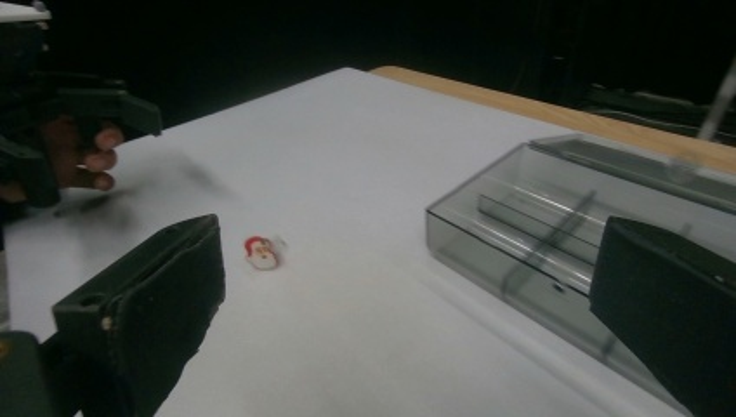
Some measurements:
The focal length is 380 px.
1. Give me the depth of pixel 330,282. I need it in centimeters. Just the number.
26.6
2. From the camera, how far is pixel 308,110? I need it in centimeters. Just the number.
51.8
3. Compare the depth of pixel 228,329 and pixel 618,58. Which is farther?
pixel 618,58
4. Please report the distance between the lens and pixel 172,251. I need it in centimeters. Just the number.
7.1
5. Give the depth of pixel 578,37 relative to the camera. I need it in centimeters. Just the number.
150.6
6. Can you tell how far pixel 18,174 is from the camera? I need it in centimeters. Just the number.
23.1
